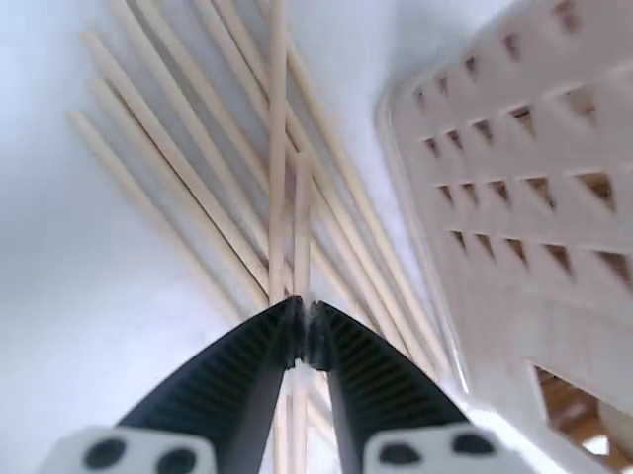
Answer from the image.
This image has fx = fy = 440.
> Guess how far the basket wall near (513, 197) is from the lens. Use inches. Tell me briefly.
The basket wall near (513, 197) has a depth from the camera of 4.4 in.
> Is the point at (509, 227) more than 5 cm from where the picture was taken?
yes
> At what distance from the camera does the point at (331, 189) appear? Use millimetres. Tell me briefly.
The point at (331, 189) lies at roughly 175 mm from the camera.
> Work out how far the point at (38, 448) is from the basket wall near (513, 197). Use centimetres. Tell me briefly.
The distance of the point at (38, 448) from the basket wall near (513, 197) is about 18.4 cm.
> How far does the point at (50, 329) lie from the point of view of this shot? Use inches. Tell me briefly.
The camera sees the point at (50, 329) at a depth of 6.3 in.
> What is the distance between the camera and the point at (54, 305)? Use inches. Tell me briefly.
The point at (54, 305) sits 6.3 in from the camera.
